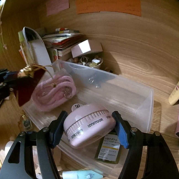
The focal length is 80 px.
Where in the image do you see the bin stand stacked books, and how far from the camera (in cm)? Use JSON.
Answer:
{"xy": [61, 41], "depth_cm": 19.4}

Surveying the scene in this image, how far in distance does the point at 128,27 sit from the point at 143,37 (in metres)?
0.047

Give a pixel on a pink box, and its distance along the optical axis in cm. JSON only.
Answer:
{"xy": [86, 48], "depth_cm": 21.0}

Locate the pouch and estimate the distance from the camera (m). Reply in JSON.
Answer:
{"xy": [24, 85], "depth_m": 0.105}

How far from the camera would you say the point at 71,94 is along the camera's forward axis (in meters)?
0.211

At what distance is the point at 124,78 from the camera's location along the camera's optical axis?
15.5cm

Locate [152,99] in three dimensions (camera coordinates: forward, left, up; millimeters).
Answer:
(117, -109, -16)

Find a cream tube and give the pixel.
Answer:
(178,90)

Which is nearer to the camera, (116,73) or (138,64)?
(138,64)

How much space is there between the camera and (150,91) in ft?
0.430

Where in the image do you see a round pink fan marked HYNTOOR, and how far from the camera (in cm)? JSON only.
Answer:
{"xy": [89, 123], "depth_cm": 7.1}

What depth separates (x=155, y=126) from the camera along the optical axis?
14.4 cm

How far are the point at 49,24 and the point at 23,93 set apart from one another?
1.217 ft

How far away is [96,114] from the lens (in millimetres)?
78

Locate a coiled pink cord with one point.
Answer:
(54,90)

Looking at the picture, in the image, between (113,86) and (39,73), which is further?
(113,86)

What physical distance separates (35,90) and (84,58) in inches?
6.26

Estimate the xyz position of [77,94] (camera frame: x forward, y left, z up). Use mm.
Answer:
(232, 33, -14)

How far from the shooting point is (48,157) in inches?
1.58

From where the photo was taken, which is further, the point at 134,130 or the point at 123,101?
the point at 123,101

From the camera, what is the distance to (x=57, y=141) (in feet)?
0.220

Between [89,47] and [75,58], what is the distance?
6.1 cm

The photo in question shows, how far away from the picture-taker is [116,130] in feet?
0.289
